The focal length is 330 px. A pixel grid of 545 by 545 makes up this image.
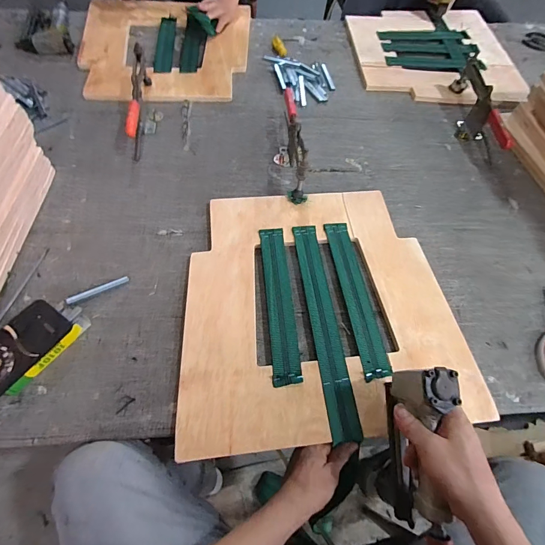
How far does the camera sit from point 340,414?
0.508 metres

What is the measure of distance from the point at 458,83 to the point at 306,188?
1.820ft

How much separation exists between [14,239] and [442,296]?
78.3 cm

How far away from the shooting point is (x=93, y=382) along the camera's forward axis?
0.518 m

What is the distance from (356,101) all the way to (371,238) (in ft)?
1.521

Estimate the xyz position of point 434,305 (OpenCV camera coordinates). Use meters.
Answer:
(0.292, 0.060, 0.603)

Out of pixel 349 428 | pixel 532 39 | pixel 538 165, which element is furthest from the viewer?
pixel 532 39

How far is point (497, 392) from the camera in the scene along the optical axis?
0.549 meters

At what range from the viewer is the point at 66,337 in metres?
0.540

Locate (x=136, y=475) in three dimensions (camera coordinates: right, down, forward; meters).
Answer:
(-0.186, 0.277, 0.457)

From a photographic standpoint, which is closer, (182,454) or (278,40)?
(182,454)

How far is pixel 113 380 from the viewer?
52.3 cm

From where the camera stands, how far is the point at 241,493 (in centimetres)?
87.5

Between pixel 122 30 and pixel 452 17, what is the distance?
1055mm

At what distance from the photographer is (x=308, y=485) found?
0.469 meters

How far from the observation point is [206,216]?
2.255 ft

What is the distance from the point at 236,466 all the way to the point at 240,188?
70.6 centimetres

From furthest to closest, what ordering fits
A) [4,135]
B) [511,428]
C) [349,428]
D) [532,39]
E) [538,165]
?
1. [532,39]
2. [511,428]
3. [538,165]
4. [4,135]
5. [349,428]

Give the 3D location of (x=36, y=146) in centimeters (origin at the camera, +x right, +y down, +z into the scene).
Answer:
(-45.3, -24.1, 64.2)

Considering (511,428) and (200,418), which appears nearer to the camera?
(200,418)

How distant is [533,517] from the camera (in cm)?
44.4

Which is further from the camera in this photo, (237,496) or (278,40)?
(278,40)

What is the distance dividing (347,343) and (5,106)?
27.29 inches
